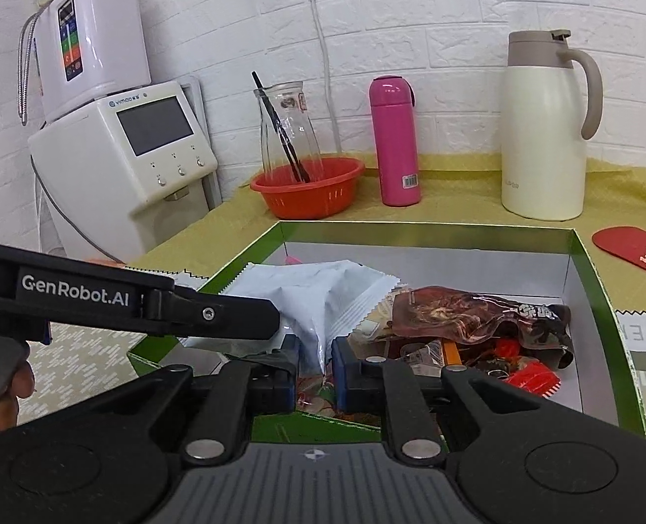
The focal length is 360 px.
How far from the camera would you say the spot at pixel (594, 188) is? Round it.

Depth: 46 cm.

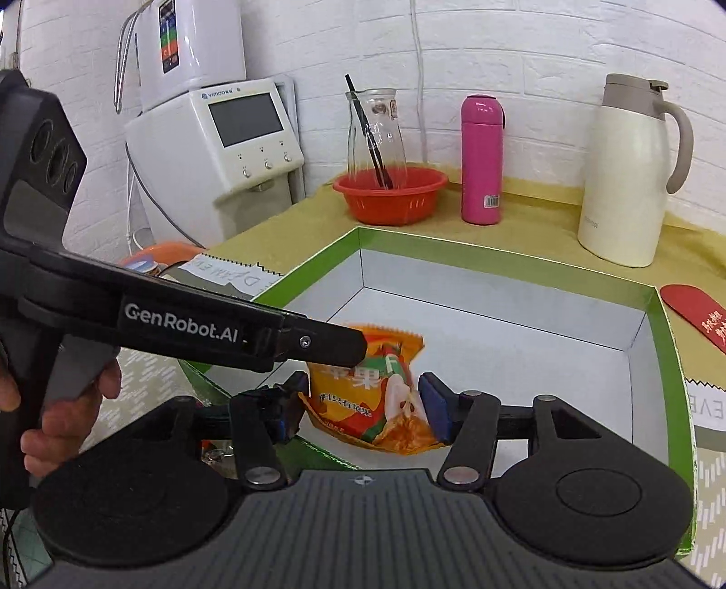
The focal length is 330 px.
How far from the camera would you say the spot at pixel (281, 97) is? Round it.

Depth: 63 cm.

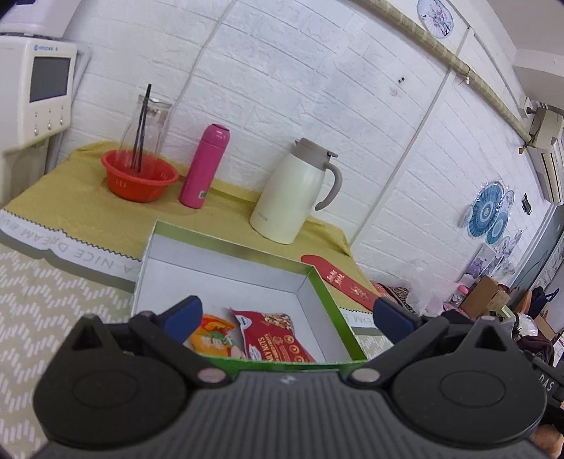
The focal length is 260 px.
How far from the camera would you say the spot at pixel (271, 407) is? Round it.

Depth: 5 cm.

